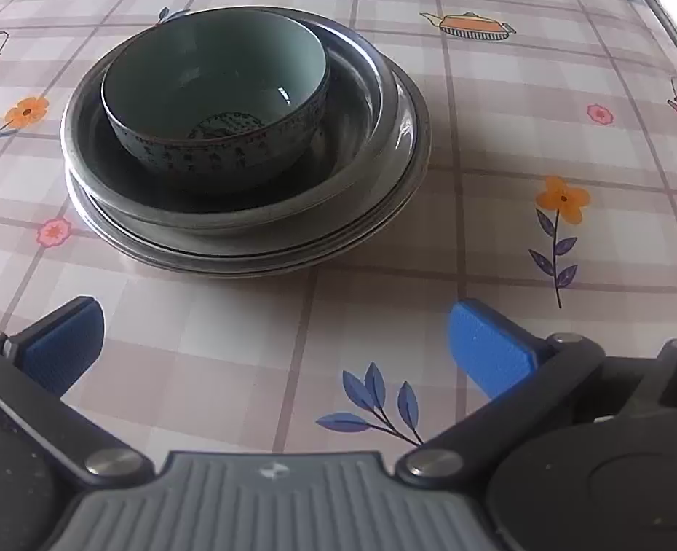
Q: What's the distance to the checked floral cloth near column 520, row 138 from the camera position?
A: 12.9 inches.
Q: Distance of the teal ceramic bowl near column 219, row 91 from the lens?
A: 11.5 inches.
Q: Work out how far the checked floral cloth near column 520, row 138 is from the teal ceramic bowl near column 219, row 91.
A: 7.5 inches.
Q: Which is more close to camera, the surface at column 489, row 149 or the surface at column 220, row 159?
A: The surface at column 220, row 159.
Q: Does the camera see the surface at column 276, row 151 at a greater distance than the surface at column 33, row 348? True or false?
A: True.
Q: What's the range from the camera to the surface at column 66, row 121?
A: 9.5 inches.
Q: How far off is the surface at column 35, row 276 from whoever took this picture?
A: 10.1 inches.
